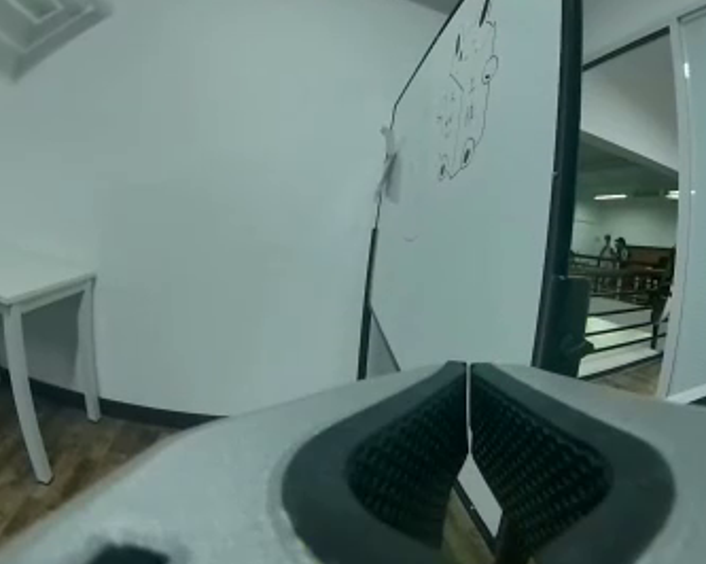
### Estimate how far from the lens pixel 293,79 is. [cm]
145.8

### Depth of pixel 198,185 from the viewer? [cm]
151.6

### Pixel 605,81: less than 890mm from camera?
no

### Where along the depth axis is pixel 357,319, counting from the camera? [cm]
172.0

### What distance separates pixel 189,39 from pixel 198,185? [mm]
749

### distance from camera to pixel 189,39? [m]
1.365

